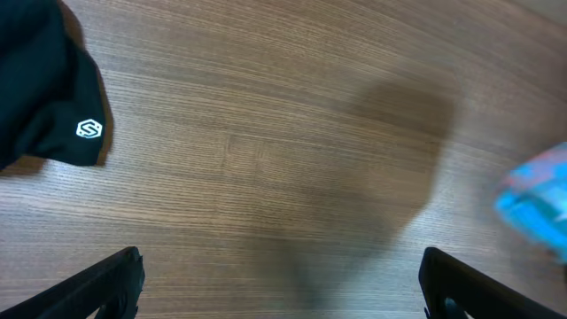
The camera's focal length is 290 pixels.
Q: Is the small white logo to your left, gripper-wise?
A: Yes
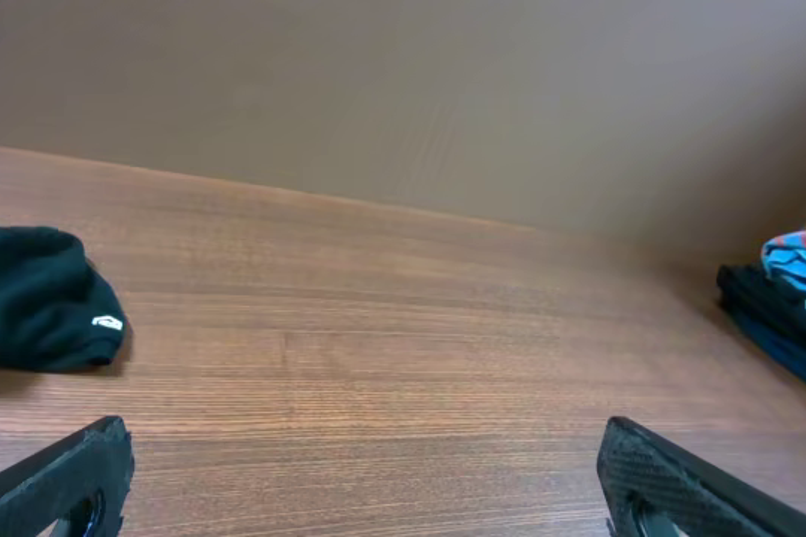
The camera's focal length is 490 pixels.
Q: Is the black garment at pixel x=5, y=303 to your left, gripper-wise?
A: Yes
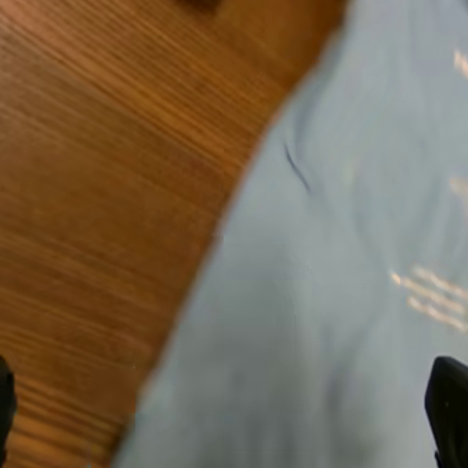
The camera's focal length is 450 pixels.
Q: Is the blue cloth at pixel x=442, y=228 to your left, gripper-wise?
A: No
